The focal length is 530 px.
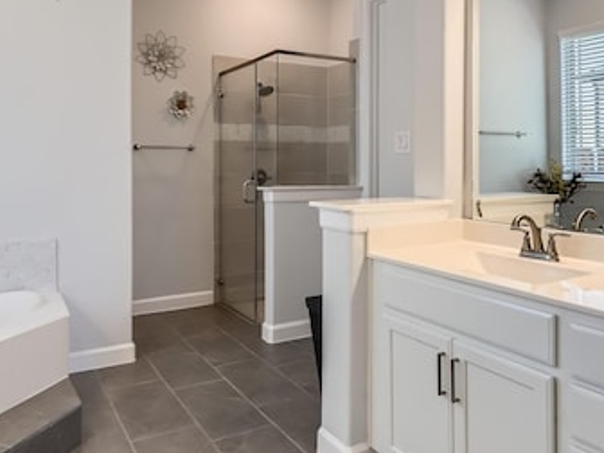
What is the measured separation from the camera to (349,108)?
381 centimetres

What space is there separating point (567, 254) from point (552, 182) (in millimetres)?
275

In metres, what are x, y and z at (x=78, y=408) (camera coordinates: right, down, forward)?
(-0.93, 0.74, 2.30)

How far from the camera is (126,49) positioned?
307 centimetres

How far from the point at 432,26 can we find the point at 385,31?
0.68 metres

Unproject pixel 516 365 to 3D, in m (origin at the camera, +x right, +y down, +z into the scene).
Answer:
(0.58, 0.37, 1.48)

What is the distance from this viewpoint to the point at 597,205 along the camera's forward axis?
1.85 m

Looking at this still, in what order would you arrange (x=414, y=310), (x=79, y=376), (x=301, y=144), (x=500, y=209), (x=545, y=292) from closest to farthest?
(x=545, y=292), (x=414, y=310), (x=500, y=209), (x=79, y=376), (x=301, y=144)

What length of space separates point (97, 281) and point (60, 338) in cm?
67

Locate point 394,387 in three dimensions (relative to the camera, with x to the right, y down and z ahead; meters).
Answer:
(0.33, 0.56, 1.95)

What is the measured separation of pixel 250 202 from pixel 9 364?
2.14 m

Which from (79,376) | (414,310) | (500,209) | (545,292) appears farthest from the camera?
(79,376)

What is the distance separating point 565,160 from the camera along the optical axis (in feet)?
6.39

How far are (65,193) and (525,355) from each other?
2545mm

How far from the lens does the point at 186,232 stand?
14.0 ft

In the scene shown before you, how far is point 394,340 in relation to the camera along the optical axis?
1925 millimetres

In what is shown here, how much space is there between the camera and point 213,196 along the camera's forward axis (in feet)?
14.3

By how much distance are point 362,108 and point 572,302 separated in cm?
246

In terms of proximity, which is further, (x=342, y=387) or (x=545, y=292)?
(x=342, y=387)

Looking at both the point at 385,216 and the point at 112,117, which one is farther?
the point at 112,117

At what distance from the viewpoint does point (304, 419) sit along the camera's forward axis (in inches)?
99.7

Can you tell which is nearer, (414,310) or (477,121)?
(414,310)

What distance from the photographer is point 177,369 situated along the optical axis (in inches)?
123
